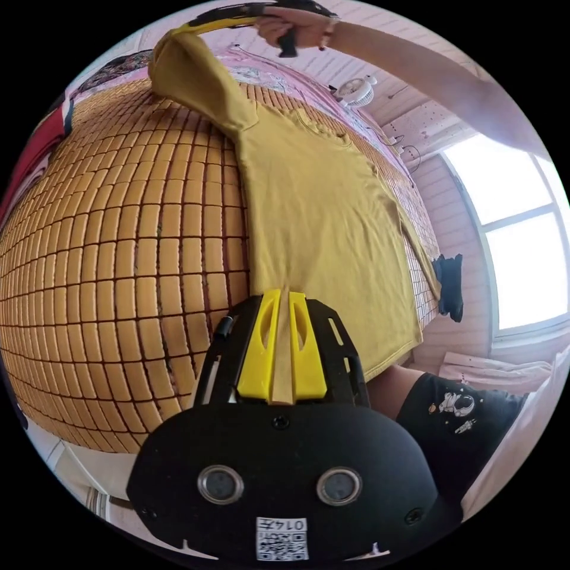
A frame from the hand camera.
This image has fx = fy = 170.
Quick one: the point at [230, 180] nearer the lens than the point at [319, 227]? yep
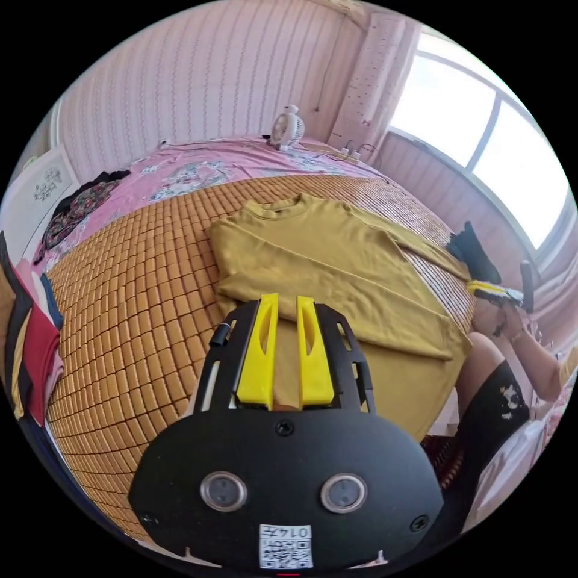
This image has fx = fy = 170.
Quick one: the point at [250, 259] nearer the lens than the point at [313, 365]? nope
